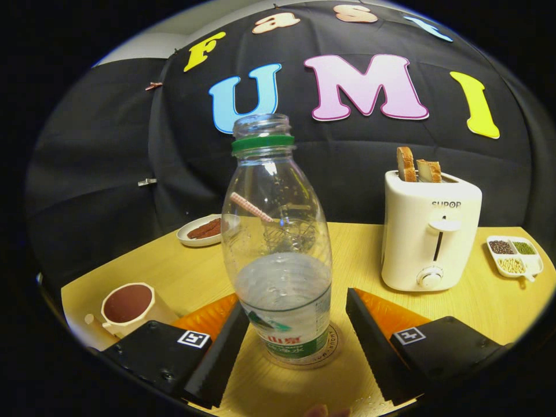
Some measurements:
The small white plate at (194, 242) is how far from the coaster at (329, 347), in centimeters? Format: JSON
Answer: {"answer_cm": 40.9}
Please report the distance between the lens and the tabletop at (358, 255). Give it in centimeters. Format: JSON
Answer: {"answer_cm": 28.9}
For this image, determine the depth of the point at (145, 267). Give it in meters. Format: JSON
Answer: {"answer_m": 0.366}
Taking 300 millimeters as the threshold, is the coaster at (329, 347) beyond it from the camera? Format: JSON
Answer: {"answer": false}
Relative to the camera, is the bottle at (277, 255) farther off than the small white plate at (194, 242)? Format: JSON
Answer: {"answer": false}
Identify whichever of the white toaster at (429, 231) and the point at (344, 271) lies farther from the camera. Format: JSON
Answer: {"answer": "point at (344, 271)"}
